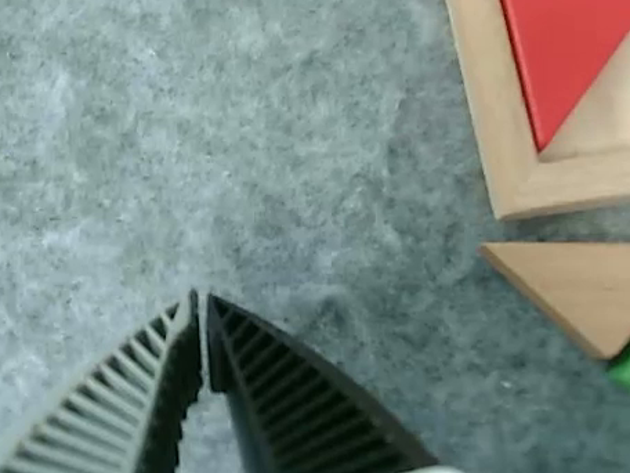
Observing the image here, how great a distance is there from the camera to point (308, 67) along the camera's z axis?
152 mm

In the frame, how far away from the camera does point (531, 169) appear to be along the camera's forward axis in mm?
139

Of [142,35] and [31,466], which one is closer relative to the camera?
[31,466]

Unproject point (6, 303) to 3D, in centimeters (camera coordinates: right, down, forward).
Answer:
(-7.6, 1.7, 14.8)

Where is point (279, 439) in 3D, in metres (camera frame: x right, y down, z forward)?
(-0.005, 0.029, 0.091)

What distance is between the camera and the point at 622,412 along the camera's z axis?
14.3 cm

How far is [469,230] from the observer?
0.147 metres

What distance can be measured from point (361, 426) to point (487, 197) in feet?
0.243

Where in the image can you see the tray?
(473, 64)

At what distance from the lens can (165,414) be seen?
0.097m

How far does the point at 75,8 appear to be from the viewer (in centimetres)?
15.3

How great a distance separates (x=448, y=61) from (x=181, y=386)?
0.097 m

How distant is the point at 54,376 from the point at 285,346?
0.226 feet

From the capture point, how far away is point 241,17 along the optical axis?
153 mm

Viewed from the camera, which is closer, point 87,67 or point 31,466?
point 31,466

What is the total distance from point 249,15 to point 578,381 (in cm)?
11.3

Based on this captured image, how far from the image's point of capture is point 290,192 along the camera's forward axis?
149 millimetres
